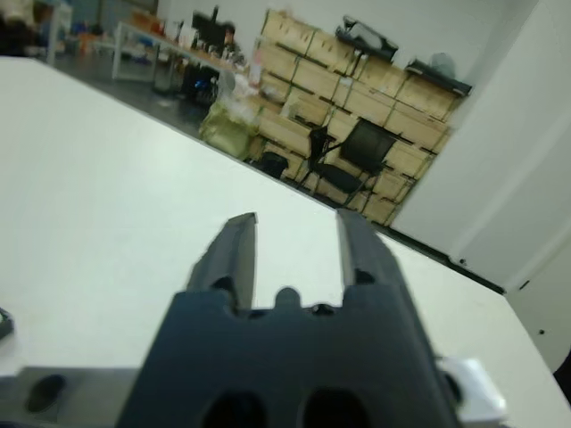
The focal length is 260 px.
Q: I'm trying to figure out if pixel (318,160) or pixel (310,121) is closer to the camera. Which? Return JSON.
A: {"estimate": "pixel (318,160)"}
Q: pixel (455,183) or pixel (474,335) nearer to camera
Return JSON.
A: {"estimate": "pixel (474,335)"}
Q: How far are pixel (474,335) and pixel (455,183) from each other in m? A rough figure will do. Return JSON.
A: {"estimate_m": 2.5}
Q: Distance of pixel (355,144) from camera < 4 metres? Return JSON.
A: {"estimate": true}
